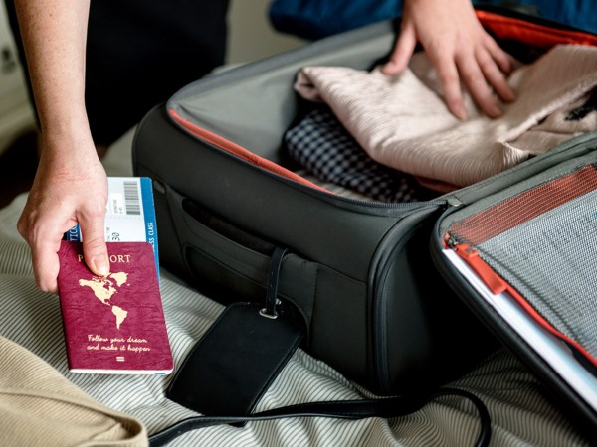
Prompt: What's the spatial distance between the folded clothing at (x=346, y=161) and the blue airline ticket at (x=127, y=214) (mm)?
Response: roughly 304 millimetres

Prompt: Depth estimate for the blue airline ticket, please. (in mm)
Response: roughly 1099 millimetres

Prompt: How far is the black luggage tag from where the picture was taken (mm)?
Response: roughly 1074 millimetres

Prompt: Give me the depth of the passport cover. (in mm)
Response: roughly 1034 millimetres

